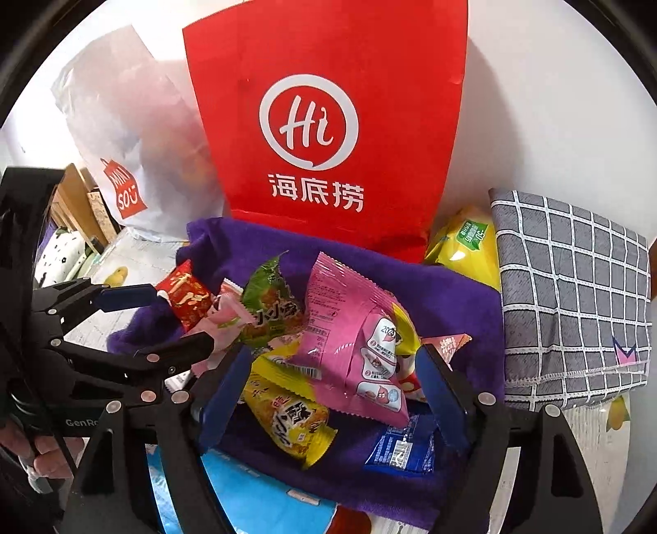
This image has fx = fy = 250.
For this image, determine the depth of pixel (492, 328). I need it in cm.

Approximately 18.9 cm.

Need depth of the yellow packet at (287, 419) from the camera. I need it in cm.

About 13.5 cm.

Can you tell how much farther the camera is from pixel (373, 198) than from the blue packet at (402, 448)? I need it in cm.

5.7 cm behind.

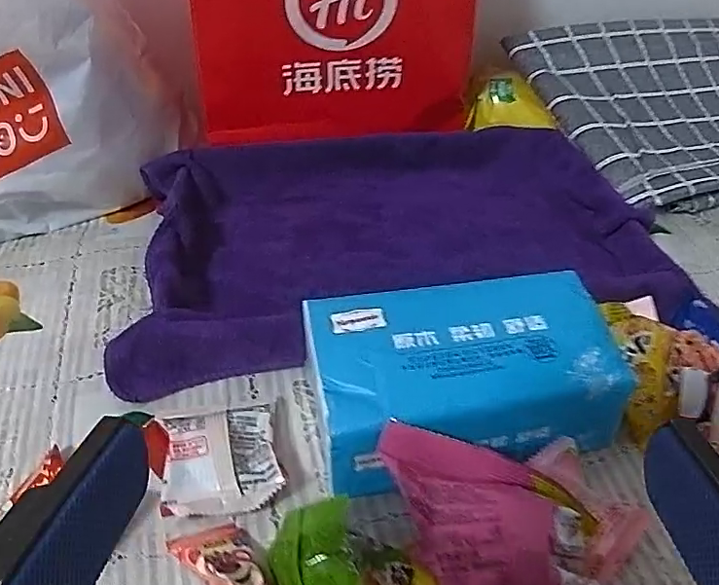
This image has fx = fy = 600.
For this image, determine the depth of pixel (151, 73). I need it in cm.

Approximately 43.6 cm.

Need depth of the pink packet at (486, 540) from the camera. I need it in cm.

About 20.6 cm.

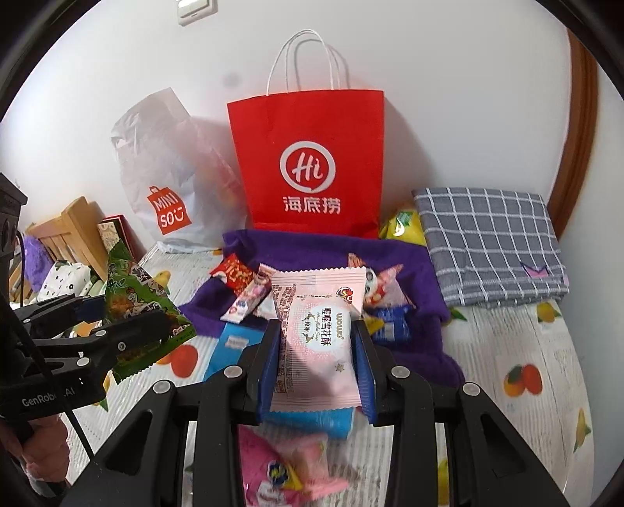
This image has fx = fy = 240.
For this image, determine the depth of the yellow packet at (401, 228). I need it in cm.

Approximately 39.6 cm.

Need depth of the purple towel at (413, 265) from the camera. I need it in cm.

About 35.9 cm.

